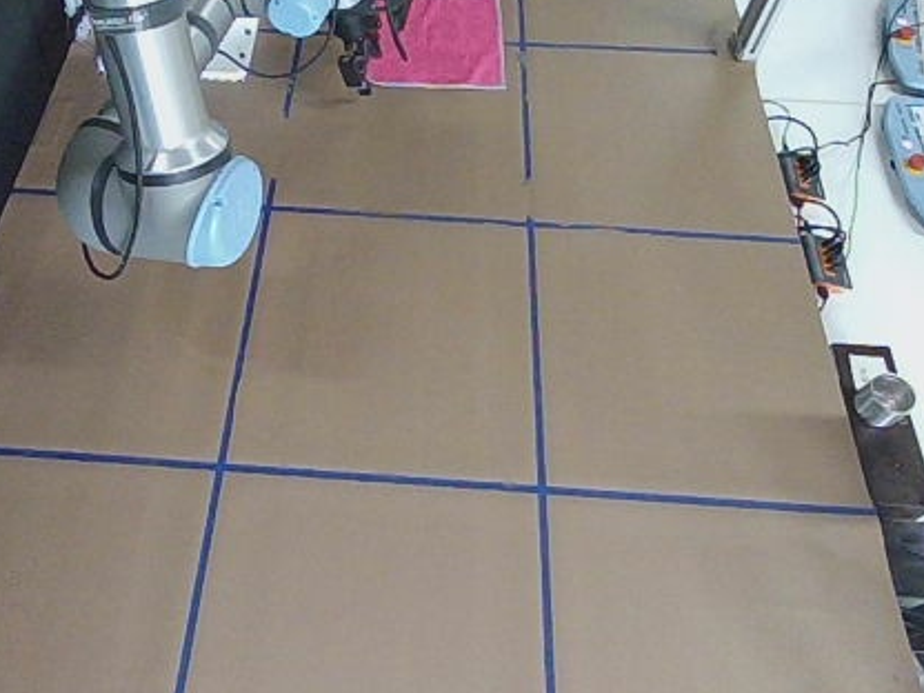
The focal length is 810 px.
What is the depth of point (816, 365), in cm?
110.0
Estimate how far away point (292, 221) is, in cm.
123.8
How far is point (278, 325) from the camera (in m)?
1.135
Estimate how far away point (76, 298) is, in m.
1.160
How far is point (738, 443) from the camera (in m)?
1.038
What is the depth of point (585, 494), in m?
1.003
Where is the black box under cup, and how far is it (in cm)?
(896, 474), 105.3 cm
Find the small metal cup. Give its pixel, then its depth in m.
(882, 400), 1.079 m
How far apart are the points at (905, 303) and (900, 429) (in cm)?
27.3
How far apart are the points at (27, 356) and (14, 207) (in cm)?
26.0
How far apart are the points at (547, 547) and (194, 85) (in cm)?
66.2
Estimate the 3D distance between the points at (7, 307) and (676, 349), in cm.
93.3
